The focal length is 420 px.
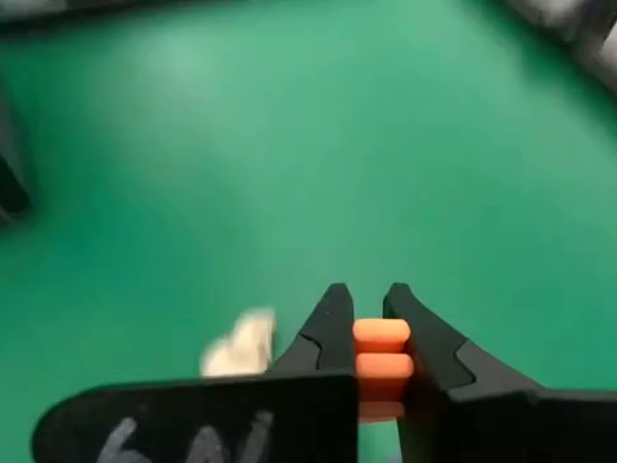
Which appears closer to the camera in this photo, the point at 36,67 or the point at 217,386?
the point at 217,386

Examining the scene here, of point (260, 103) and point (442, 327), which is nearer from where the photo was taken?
point (442, 327)

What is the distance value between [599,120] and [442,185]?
121 millimetres

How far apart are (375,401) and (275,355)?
0.103 meters

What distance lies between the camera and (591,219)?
20.4cm

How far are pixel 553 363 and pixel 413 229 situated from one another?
8.5 cm

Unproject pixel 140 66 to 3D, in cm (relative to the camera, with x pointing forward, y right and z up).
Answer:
(29.6, -11.6, 11.5)

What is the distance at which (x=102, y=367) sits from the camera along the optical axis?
6.85 inches

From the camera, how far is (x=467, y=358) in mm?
65

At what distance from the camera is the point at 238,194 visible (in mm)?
225

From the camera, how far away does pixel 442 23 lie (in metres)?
0.315

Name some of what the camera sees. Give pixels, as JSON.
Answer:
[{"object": "small orange figurine", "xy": [378, 347]}]

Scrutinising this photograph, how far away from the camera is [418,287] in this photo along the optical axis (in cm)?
18.7

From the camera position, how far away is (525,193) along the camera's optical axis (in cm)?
21.6

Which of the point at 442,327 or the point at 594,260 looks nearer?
the point at 442,327

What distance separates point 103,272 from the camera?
20.1 centimetres

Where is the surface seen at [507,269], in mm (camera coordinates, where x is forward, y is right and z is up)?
(190, 94, -18)
